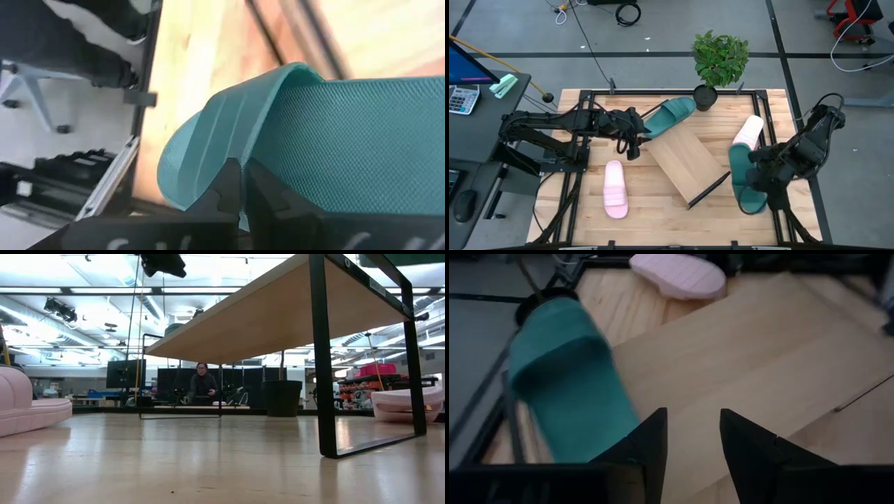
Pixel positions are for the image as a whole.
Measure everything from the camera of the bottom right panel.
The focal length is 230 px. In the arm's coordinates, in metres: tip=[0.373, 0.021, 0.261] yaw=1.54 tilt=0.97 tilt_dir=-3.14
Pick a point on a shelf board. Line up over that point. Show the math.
Shelf board: at (762, 358)
Going straight down, the gripper lands at: (690, 477)
Offset right in the image ≈ 0.091 m
Offset up in the image ≈ 0.129 m
Image right, in the arm's axes = (cos(yaw), sin(yaw)) = (cos(1.54), sin(1.54)) = (0.031, 1.000)
Image up, in the arm's axes = (-sin(yaw), cos(yaw)) = (-1.000, 0.031)
Move = offset right * image right + offset up * image up = 0.091 * (0.031, 1.000) + 0.129 * (-1.000, 0.031) = (-0.126, 0.095) m
Goal = tip + move = (0.373, 0.021) + (-0.126, 0.095) = (0.247, 0.116) m
Distance to move = sqrt((-0.126)^2 + 0.095^2) = 0.158 m
Lined up to begin with (within 0.02 m)? 0.158 >= 0.02, so no
